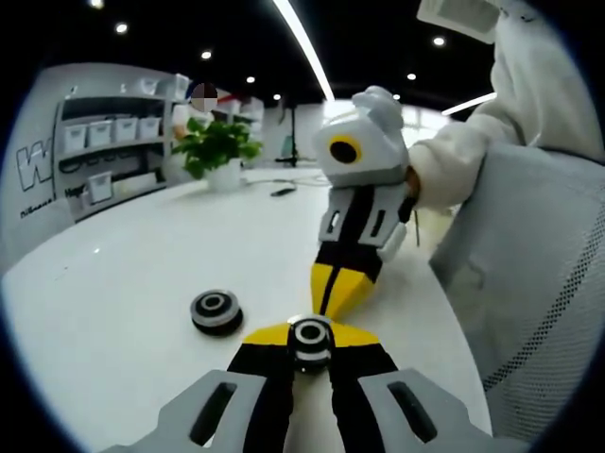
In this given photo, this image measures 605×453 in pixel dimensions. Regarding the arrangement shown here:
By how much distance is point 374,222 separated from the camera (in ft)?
0.505

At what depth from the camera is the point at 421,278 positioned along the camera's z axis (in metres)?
0.201

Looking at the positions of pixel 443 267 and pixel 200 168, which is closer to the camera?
pixel 443 267

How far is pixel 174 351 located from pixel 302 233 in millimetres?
254

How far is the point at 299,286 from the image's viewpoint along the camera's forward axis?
0.649 feet

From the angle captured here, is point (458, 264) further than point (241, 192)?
No

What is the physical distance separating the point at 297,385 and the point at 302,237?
0.232 m

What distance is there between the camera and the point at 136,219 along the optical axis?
421 millimetres

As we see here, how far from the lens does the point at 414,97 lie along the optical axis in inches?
144.85

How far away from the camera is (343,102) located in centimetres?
441.4

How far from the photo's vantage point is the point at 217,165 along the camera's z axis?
2.136ft

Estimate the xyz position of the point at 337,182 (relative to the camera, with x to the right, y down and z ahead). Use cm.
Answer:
(2.7, -4.6, 18.3)

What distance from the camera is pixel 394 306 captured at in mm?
164

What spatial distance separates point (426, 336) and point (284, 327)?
0.116 m

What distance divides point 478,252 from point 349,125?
0.210 metres

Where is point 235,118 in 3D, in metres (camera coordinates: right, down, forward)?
(-1.369, -2.163, 3.210)

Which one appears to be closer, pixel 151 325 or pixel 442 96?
pixel 151 325

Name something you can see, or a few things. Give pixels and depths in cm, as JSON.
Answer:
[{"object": "potted plant", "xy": [217, 146], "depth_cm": 62.3}]
